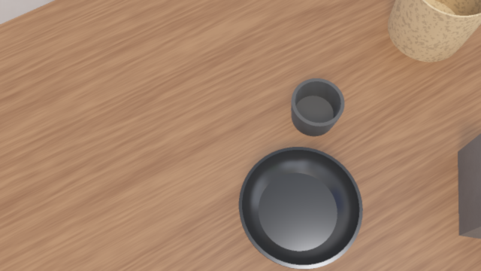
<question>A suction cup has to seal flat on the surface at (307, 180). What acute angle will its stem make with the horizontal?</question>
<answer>90 degrees.</answer>
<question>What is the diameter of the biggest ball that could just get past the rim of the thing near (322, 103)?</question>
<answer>3.3 cm.</answer>
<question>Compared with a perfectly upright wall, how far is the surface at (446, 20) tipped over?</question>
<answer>0 degrees.</answer>
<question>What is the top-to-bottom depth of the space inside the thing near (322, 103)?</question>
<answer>2.0 cm.</answer>
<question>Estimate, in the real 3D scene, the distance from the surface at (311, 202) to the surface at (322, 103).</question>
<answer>7.7 cm.</answer>
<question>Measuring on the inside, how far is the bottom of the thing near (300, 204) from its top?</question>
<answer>1.7 cm.</answer>
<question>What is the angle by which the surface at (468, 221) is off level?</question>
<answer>90 degrees.</answer>
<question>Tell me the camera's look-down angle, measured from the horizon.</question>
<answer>68 degrees.</answer>
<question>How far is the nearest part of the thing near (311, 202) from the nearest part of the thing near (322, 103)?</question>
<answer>1.6 cm.</answer>
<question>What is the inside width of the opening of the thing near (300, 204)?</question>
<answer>7.7 cm.</answer>
